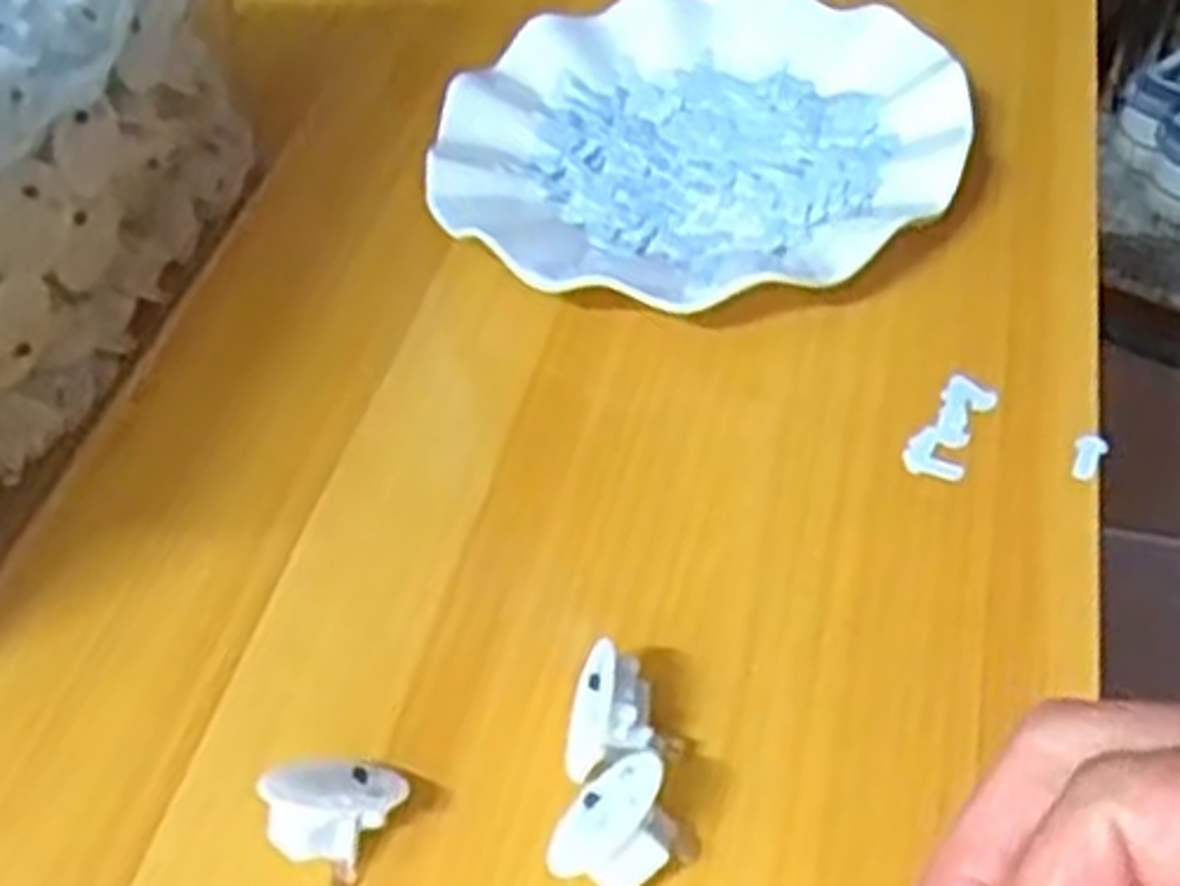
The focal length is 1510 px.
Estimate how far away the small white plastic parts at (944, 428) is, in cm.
44.7
